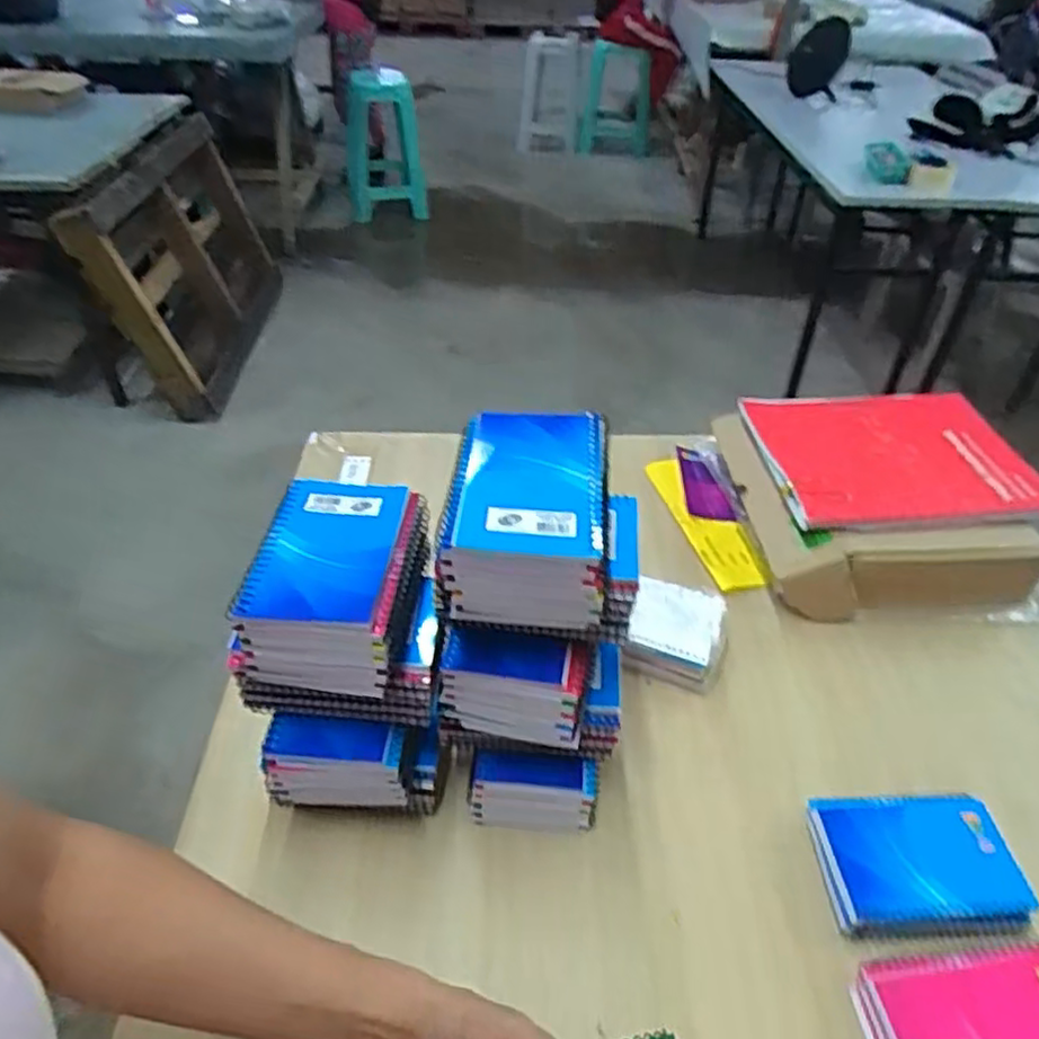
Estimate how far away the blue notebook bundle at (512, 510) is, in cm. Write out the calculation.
Edges: (524, 413), (525, 629)
Actual size ≈ 13.2 cm
Apparent size = √((525 - 524)² + (629 - 413)²) = 216 px
Focal length ≈ 760 px
Distance from the camera = focal length × actual size / apparent size = 760 × 13.2 / 216 = 46.4 cm
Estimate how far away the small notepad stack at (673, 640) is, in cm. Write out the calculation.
Edges: (629, 619), (725, 646)
Actual size ≈ 9.1 cm
Apparent size = √((725 - 629)² + (646 - 619)²) = 100 px
Distance from the camera = focal length × actual size / apparent size = 760 × 9.1 / 100 = 69.2 cm
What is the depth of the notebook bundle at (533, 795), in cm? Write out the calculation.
Edges: (468, 784), (598, 795)
Actual size ≈ 9.7 cm
Apparent size = √((598 - 468)² + (795 - 784)²) = 130 px
Distance from the camera = focal length × actual size / apparent size = 760 × 9.7 / 130 = 56.7 cm
